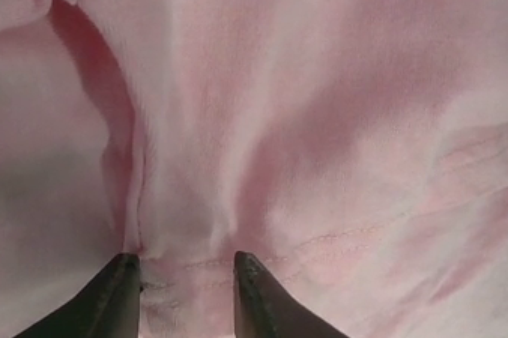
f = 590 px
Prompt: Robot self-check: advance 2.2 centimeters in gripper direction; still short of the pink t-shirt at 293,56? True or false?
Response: true

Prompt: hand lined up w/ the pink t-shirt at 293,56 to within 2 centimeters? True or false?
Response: false

